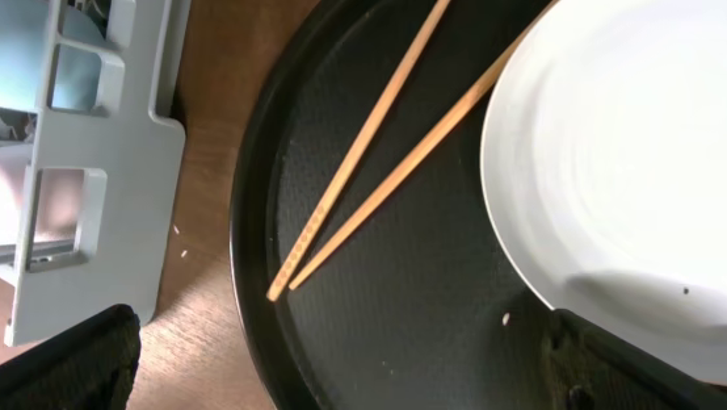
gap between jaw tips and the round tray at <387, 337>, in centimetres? 17.2 centimetres.
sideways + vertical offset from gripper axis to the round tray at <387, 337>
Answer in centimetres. Right by 2.8 centimetres, then down by 12.2 centimetres.
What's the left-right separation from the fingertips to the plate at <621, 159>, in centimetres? Right by 13.4 centimetres.
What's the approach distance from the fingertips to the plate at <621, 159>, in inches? 4.5 inches.
